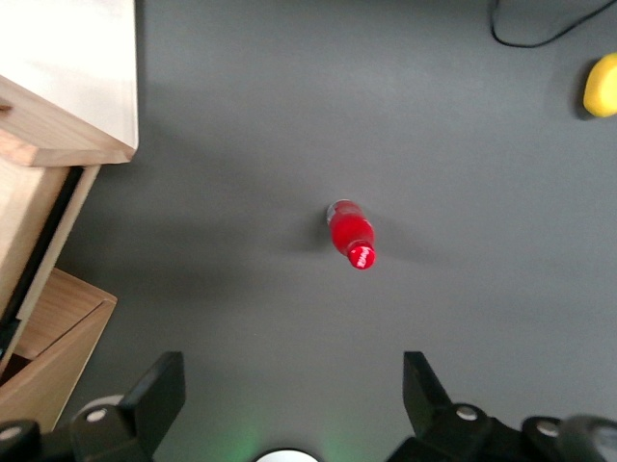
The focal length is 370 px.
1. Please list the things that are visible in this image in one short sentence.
A red bottle, a yellow object, a black cable, and wooden furniture with a black bar are visible.
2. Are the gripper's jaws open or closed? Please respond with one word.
Open
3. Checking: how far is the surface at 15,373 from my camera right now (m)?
0.390
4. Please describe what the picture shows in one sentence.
The picture shows a small red bottle on a plain grey surface, with light wooden furniture on the left and the two black jaws of a gripper at the bottom edge.
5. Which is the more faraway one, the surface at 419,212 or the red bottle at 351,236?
surface at 419,212
